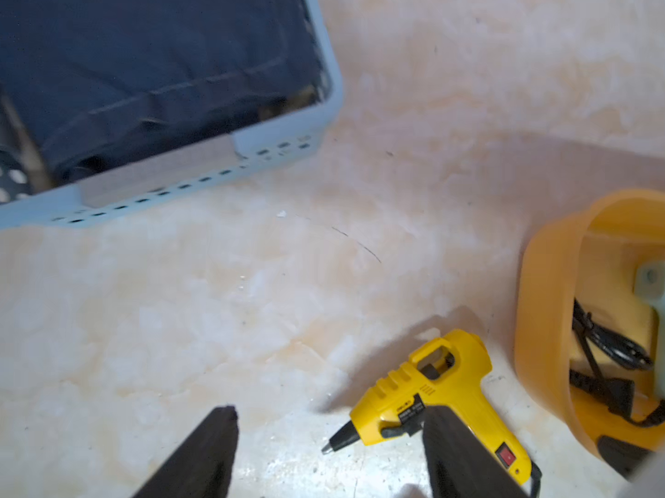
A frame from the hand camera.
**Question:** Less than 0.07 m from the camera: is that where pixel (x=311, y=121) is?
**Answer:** No.

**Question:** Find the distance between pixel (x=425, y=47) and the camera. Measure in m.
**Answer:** 0.263 m.

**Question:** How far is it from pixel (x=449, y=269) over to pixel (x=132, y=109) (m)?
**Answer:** 0.238 m.

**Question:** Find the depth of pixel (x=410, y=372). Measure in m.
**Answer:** 0.224 m.

